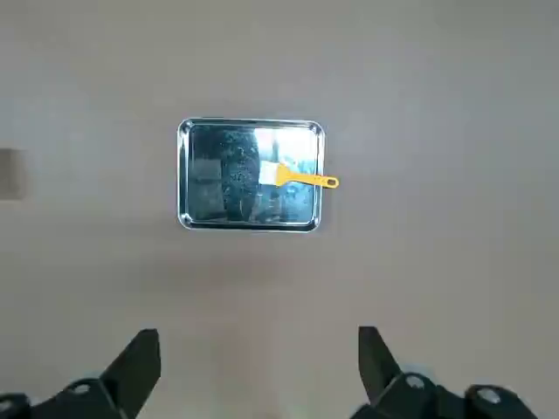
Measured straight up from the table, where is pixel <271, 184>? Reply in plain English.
It's 0.0 inches up.
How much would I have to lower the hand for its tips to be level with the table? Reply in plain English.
The drop is 19.3 inches.
